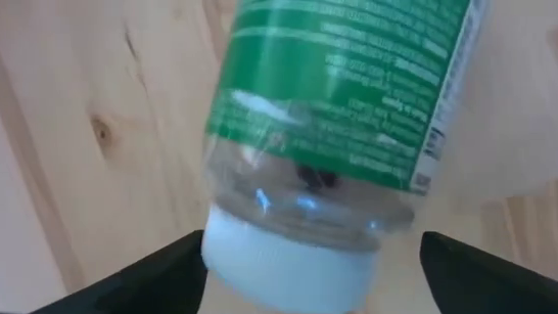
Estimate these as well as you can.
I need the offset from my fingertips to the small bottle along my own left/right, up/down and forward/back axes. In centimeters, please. The small bottle is 0 centimetres to the right, 5 centimetres up and 2 centimetres back.
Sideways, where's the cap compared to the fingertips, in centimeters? Best guess: 1 centimetre to the left.
